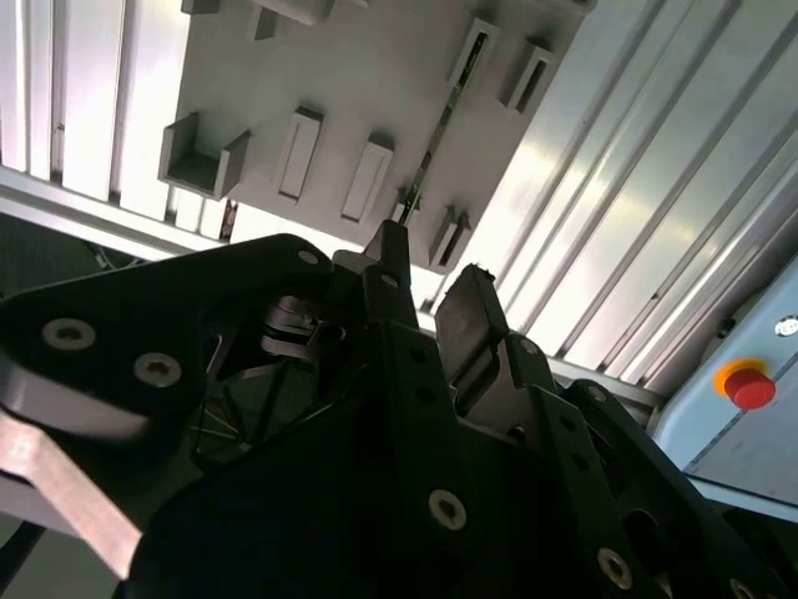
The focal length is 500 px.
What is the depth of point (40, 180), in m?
0.340
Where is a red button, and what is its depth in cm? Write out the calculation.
Location: (749, 389)
Endpoints: (735, 403), (764, 374)
Size in pixels = √((764 − 735)² + (403 − 374)²) = 41 px
Physical size ≈ 2.8 cm
Depth = focal length × physical size / size in pixels = 500 × 2.8 / 41 = 34.1 cm
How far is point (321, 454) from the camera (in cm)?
7.1
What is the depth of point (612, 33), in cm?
28.4
